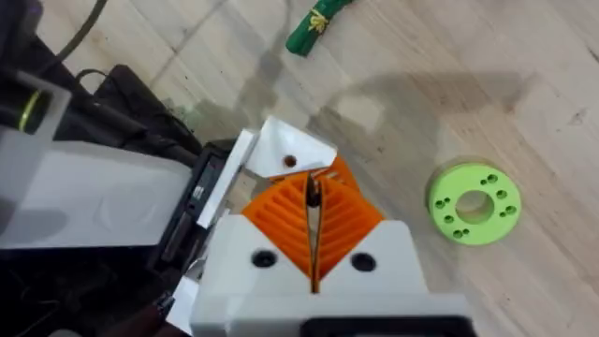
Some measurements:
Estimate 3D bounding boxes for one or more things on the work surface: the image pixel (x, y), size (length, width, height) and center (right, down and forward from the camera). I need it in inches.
- lime green ring: [503, 212]; [3.6, 3.4, 0.8]; [7.3, 1.4, 14.5] in

